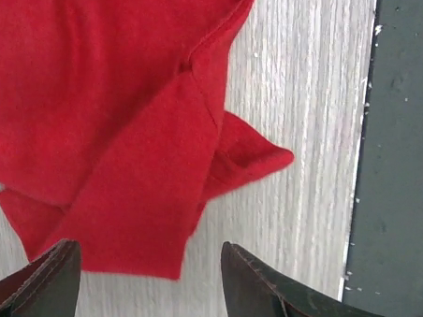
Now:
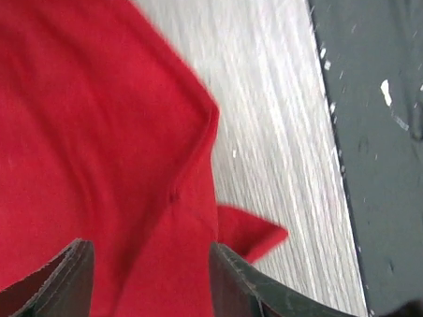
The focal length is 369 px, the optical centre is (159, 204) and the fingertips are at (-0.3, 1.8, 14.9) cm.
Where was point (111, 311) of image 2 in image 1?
[71, 199]
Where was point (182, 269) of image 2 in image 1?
[173, 159]
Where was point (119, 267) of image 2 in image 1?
[95, 140]
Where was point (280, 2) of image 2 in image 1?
out of view
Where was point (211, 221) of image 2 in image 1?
[215, 114]
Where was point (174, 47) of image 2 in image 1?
out of view
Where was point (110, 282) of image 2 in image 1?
[80, 158]
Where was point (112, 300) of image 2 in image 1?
[76, 182]
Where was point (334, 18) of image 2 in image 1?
out of view
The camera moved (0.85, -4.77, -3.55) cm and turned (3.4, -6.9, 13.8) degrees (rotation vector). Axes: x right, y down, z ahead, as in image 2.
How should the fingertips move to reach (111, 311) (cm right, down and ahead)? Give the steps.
Match in image 1: (71, 199)
Lens distortion: small
Corrected for the turn = (71, 199) rotated by (-3.4, 6.9, -13.8) degrees = (120, 236)
Parallax in y = 236 − 311 = -75 px
Pixels from centre = 236 − 204 = 32 px
Depth = (focal length × move down − pixels from centre × move ahead) ÷ parallax = (369 × (-4.77) − 32 × (-3.55)) ÷ (-75) = (-1760.13 − (-113.6)) ÷ (-75) = -1646.53 ÷ (-75) = 22.0 cm
Right of the camera = (x − centre x) × depth ÷ focal length = (111 − 159) × 22.0 ÷ 369 = -2.9 cm
Down from the camera = (y − centre y) × depth ÷ focal length = (311 − 204) × 22.0 ÷ 369 = 6.4 cm
From the fingertips = (right, down, depth) − fingertips = (-2.9, 6.4, 22.0) − (-0.3, 1.8, 14.9) = (-2.6, 4.6, 7.1) cm
Is that point where the fingertips would close? no
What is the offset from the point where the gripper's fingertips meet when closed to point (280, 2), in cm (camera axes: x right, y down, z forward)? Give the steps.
Match in image 1: out of view, so can't triangulate
Estimated depth ≈ 20.1 cm
Right of the camera ≈ 6.7 cm
Down from the camera ≈ -11.2 cm
From the fingertips = (right, down, depth) − fingertips = (6.7, -11.2, 20.1) − (-0.3, 1.8, 14.9) = (7.0, -13.0, 5.2) cm
Is that point where the fingertips would close? no
